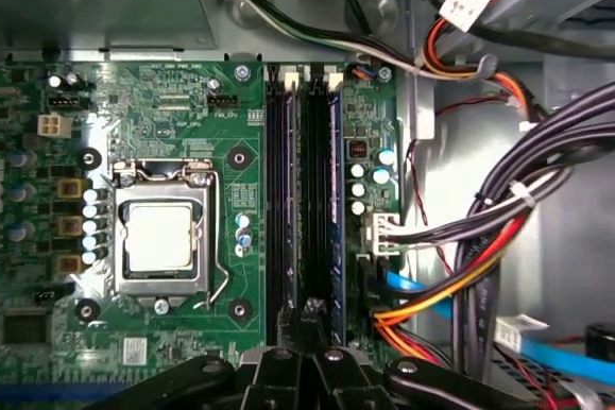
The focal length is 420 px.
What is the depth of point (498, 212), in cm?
15.9
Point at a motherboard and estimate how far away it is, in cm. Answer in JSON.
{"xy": [137, 212], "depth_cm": 20.3}
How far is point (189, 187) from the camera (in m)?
0.206
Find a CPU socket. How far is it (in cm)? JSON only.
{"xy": [165, 198], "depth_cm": 20.5}
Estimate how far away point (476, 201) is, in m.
0.175
